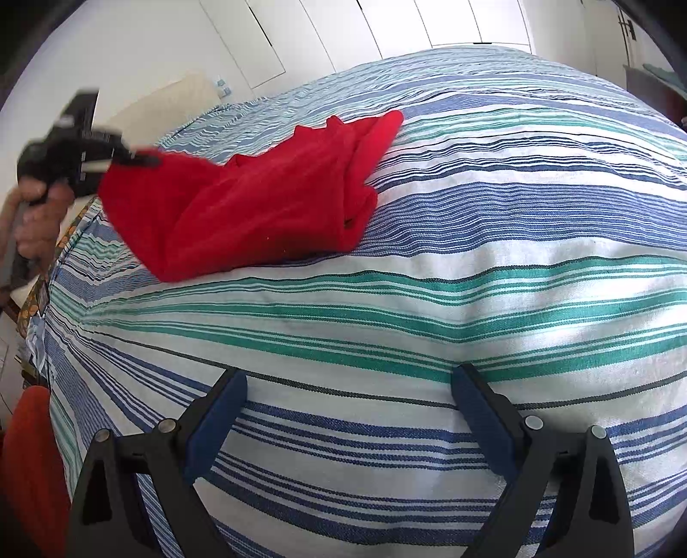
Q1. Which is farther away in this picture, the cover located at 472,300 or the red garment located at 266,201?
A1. the red garment

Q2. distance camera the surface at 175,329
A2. 16.3 centimeters

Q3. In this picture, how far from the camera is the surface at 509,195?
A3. 12.3 centimeters

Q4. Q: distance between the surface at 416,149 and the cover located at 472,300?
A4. 15.6 centimeters

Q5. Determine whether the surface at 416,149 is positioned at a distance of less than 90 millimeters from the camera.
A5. no

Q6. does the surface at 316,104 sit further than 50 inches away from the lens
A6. no

